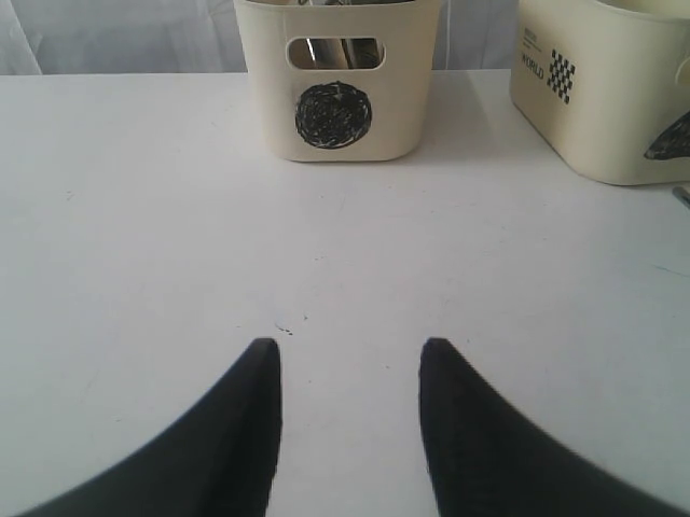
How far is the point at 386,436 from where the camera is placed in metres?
0.272

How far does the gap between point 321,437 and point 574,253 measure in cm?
23.2

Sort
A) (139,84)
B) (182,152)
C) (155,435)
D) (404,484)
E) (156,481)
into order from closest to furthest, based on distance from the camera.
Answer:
(156,481) → (404,484) → (155,435) → (182,152) → (139,84)

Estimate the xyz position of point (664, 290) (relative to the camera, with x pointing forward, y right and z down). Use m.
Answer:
(0.357, 0.213, 0.037)

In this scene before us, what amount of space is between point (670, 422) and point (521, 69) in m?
0.386

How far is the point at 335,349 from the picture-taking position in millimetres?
319

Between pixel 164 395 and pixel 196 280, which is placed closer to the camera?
pixel 164 395

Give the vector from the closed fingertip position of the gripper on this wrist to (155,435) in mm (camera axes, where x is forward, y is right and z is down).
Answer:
(156, -98, 72)

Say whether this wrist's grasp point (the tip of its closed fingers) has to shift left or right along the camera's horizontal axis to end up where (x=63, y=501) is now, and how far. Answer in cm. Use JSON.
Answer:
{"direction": "left", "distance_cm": 3.4}

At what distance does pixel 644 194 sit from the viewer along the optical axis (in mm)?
449

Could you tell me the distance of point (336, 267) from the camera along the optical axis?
1.245 feet

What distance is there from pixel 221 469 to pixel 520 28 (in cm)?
56.5

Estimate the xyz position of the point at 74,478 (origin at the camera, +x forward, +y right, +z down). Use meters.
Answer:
(0.257, -0.129, 0.117)

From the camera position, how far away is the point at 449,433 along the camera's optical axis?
0.093 metres

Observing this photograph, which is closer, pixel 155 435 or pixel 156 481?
pixel 156 481

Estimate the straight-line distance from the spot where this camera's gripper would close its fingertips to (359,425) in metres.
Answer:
0.171

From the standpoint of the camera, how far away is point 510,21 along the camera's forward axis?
0.710 meters

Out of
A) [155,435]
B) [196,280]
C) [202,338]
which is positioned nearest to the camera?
[155,435]

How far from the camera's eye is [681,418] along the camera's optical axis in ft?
0.917

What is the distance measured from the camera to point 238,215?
43.6cm

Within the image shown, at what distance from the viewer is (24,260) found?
39.4cm

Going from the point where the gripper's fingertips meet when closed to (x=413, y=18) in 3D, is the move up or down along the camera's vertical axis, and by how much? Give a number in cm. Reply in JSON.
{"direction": "up", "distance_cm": 19.6}

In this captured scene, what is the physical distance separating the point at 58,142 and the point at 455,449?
569 mm

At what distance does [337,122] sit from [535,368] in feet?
0.861

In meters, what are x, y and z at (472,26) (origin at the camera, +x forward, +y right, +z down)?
(0.714, 0.172, -0.279)

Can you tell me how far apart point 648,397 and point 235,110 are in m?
0.484

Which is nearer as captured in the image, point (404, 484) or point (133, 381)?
point (404, 484)
